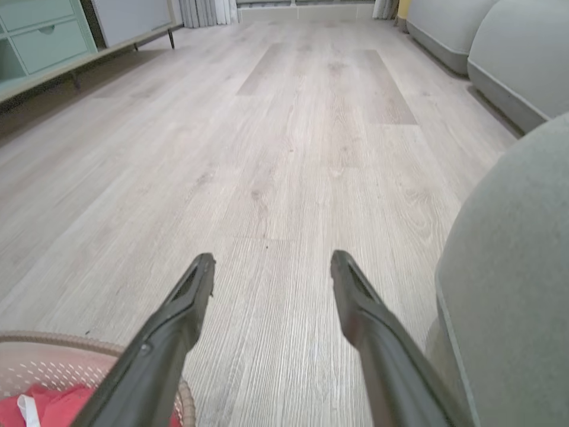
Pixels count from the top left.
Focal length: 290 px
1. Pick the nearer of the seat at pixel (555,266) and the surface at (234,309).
the seat at pixel (555,266)
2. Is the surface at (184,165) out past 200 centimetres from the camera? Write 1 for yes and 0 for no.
0
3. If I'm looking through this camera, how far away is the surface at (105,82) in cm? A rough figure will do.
169 centimetres
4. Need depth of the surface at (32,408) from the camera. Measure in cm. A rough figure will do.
32 centimetres
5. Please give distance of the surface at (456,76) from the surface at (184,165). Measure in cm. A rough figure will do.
142 centimetres
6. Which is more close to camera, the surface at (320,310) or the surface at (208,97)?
the surface at (320,310)
